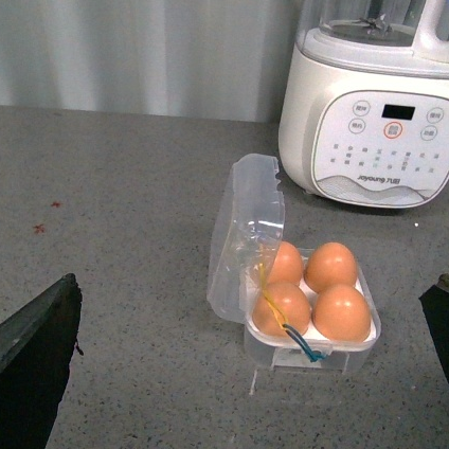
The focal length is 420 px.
Determine whether the orange-brown egg at pixel column 340, row 317 is narrower than 2 cm. Answer yes or no. no
Nearer to camera: the box at pixel column 249, row 226, or the orange-brown egg at pixel column 340, row 317? the box
